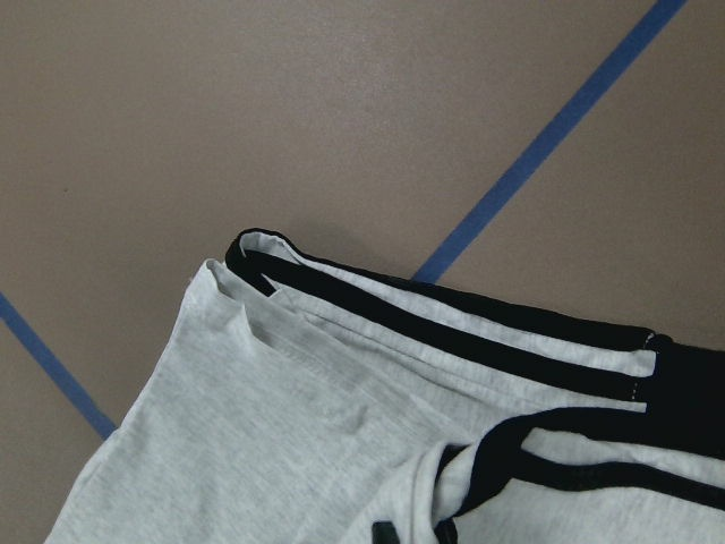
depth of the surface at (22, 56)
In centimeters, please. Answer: 31.4 cm.
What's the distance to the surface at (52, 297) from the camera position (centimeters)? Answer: 29.0 cm.
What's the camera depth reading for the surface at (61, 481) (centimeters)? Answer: 27.6 cm.
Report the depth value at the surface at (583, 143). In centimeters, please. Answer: 23.8 cm.
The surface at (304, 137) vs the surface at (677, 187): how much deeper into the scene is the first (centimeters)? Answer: 4.0 cm.
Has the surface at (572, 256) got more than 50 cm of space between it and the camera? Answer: No.
